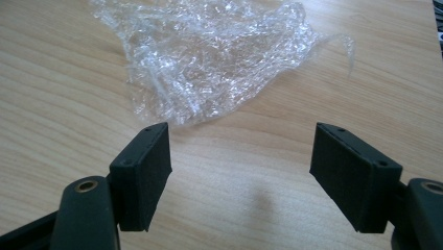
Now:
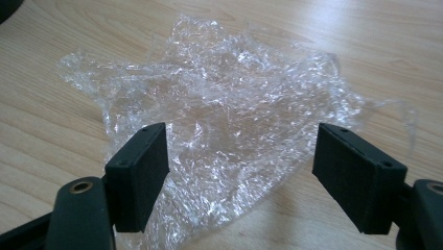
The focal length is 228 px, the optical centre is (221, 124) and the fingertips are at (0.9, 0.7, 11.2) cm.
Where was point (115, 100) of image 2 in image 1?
[132, 33]
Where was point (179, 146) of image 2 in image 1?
[182, 66]
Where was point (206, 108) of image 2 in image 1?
[201, 41]
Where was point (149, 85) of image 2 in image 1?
[158, 23]
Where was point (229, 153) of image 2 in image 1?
[218, 71]
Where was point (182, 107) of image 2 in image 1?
[183, 40]
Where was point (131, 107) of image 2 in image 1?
[144, 39]
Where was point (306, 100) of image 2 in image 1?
[277, 36]
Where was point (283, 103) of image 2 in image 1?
[260, 38]
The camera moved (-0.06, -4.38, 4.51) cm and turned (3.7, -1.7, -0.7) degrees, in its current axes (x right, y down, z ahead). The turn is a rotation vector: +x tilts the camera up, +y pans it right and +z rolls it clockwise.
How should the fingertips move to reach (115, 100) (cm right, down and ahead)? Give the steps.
In image 1: (132, 33)
Lens distortion: small
Without the rotation = (132, 33) rotated by (-3.7, 1.7, 0.7) degrees = (143, 50)
Shift in y = 50 - 100 = -50 px
Pixels from centre = 50 - 124 = -74 px
Depth = (focal length * move down - pixels from centre * move ahead) / shift = (228 * (-4.38) - (-74) * 4.51) / (-50) = (-998.64 - (-333.74)) / (-50) = -664.9 / (-50) = 13.3 cm
Right of the camera = (x - centre x) * depth / focal length = (115 - 221) * 13.3 / 228 = -6.2 cm
Down from the camera = (y - centre y) * depth / focal length = (100 - 124) * 13.3 / 228 = -1.4 cm
From the fingertips = (right, down, depth) - fingertips = (-6.2, -1.4, 13.3) - (0.9, 0.7, 11.2) = (-7.1, -2.1, 2.1) cm
Would the fingertips close on that exact spot? no
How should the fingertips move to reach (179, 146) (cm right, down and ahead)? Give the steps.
In image 1: (182, 66)
Lens distortion: small
Without the rotation = (182, 66) rotated by (-3.7, 1.7, 0.7) degrees = (190, 81)
Shift in y = 81 - 146 = -65 px
Pixels from centre = 81 - 124 = -43 px
Depth = (focal length * move down - pixels from centre * move ahead) / shift = (228 * (-4.38) - (-43) * 4.51) / (-65) = (-998.64 - (-193.93)) / (-65) = -804.71 / (-65) = 12.4 cm
Right of the camera = (x - centre x) * depth / focal length = (179 - 221) * 12.4 / 228 = -2.3 cm
Down from the camera = (y - centre y) * depth / focal length = (146 - 124) * 12.4 / 228 = 1.2 cm
From the fingertips = (right, down, depth) - fingertips = (-2.3, 1.2, 12.4) - (0.9, 0.7, 11.2) = (-3.2, 0.5, 1.2) cm
Would the fingertips close on that exact spot? maybe
